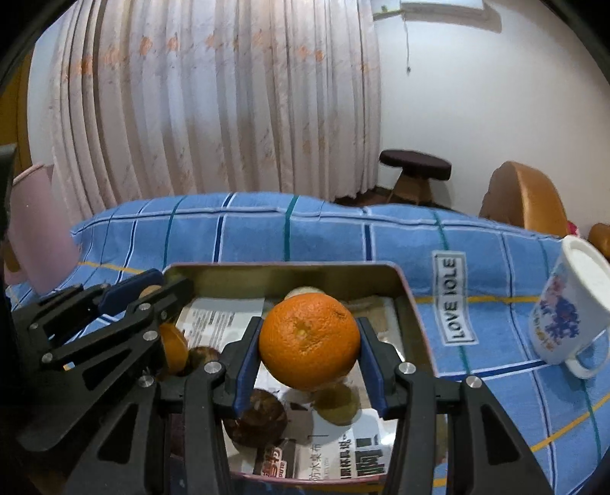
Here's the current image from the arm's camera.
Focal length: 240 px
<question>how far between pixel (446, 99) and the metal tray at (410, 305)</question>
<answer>91.9 inches</answer>
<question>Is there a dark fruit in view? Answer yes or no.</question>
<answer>yes</answer>
